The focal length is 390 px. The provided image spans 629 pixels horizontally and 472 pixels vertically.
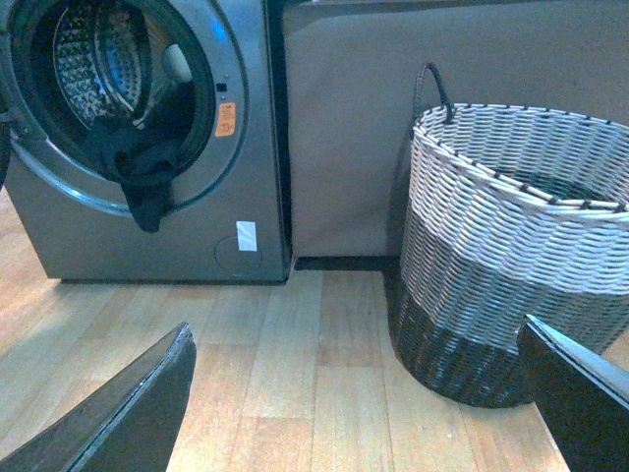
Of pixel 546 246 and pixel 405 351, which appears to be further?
pixel 405 351

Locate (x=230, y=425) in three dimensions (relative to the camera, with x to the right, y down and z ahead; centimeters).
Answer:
(-14.5, 31.7, 66.8)

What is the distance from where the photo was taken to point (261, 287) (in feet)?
3.216

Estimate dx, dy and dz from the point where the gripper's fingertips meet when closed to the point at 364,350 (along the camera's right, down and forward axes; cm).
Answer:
(9.4, 20.5, 71.1)

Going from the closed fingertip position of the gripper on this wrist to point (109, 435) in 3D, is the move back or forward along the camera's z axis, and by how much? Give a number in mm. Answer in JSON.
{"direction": "back", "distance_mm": 34}

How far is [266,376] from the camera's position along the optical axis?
757 millimetres

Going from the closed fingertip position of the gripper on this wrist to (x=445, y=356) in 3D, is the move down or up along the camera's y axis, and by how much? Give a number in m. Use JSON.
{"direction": "down", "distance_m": 0.173}

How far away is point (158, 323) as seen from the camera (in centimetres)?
87.9

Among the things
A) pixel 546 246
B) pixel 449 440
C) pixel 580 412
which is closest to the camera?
pixel 580 412

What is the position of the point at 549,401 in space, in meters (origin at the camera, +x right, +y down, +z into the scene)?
(0.053, 0.036, 0.088)

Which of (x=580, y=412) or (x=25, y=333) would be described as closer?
(x=580, y=412)

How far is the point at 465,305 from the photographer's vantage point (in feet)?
1.930

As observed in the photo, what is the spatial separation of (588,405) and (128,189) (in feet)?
2.839

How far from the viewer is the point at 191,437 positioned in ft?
2.131

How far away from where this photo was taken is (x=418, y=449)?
63.0 centimetres

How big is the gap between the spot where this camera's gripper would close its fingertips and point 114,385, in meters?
0.053

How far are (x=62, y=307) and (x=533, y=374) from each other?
41.90 inches

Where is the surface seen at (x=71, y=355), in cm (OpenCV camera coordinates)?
(-50.5, 23.8, 80.3)

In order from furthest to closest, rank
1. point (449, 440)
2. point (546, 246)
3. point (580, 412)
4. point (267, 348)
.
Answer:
point (267, 348)
point (449, 440)
point (546, 246)
point (580, 412)

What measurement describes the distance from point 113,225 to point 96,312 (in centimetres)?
21.1

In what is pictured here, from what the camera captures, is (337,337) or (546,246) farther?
(337,337)

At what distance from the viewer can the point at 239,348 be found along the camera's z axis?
2.676 ft

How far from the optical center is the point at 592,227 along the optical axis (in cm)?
45.2

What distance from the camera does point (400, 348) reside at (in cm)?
76.6

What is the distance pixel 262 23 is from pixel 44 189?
58.8 cm

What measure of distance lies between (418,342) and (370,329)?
17.7 centimetres

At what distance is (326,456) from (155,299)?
55.6 centimetres
